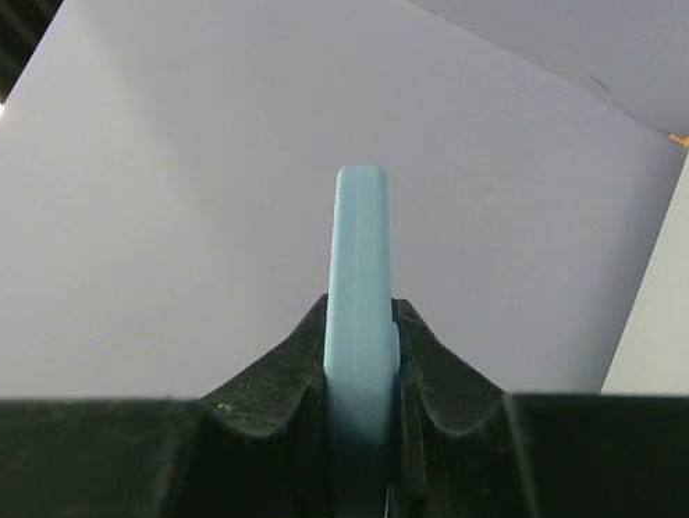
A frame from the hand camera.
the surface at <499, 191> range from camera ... 82.4 centimetres.
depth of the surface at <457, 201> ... 81.6 centimetres.
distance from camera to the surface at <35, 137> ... 76.1 centimetres.
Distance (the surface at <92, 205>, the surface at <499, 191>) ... 58.2 centimetres.
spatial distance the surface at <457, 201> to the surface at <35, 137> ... 59.9 centimetres.
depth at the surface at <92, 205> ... 75.9 centimetres.
